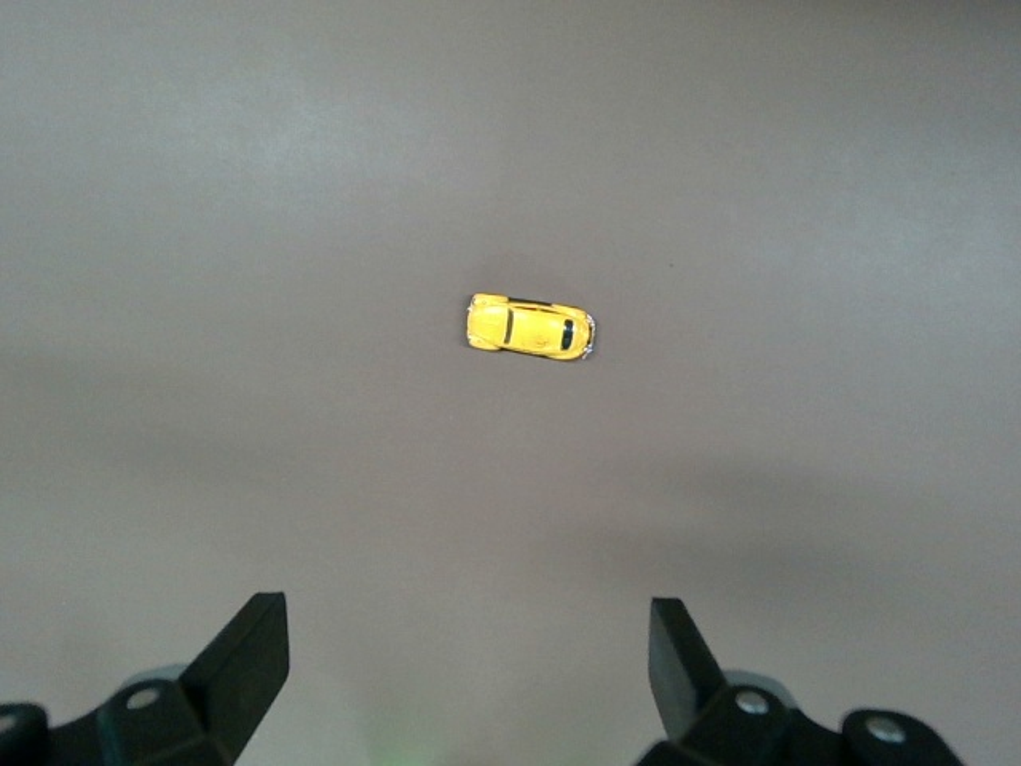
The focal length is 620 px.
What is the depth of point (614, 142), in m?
0.522
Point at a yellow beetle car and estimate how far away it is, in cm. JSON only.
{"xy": [536, 327], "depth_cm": 51.4}
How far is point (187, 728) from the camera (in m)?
0.104
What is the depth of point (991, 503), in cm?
56.2
